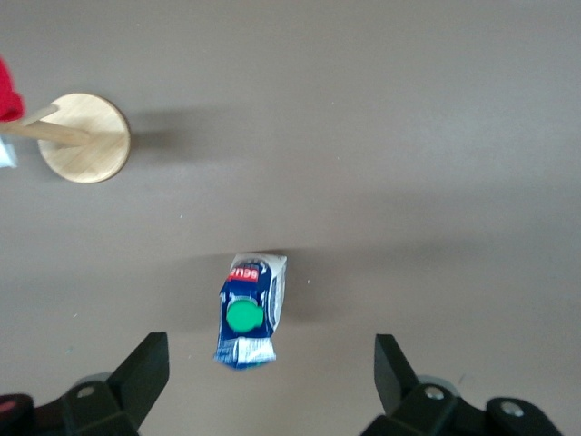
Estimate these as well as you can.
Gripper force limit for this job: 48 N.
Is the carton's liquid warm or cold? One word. Unknown
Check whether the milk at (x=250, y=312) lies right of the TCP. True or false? false
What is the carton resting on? A plain grey surface
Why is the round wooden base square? It isn't square; it's round.
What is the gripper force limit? 48 N
